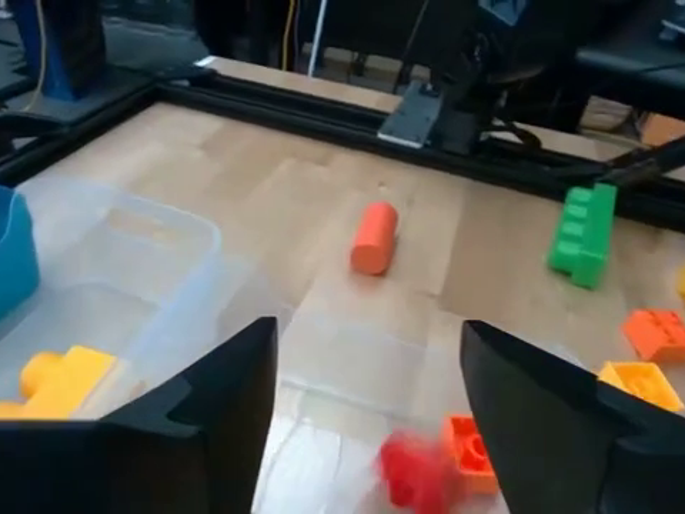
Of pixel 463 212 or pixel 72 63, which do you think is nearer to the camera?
pixel 463 212

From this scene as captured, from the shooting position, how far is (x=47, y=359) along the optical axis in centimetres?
23.8

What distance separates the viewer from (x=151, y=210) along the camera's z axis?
398 millimetres

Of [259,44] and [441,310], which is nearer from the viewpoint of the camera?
[441,310]

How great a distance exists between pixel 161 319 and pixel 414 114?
0.378 m

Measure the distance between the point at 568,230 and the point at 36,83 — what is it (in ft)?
9.978

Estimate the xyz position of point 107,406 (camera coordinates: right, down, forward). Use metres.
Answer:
(-0.116, 0.074, 0.220)

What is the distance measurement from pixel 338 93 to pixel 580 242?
0.381 meters

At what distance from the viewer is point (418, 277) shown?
371 millimetres

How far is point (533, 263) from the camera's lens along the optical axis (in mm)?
403

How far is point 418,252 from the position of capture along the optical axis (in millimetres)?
397

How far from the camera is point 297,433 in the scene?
0.849 ft

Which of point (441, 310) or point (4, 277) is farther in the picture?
point (441, 310)

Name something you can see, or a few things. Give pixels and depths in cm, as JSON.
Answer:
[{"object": "blurred red block", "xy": [411, 464], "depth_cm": 24.7}]

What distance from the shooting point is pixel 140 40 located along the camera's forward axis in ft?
10.815

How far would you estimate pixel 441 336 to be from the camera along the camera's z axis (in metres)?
0.328

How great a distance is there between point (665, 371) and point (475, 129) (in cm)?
27.1

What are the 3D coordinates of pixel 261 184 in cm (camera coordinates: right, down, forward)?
(-7.9, -7.0, 44.8)
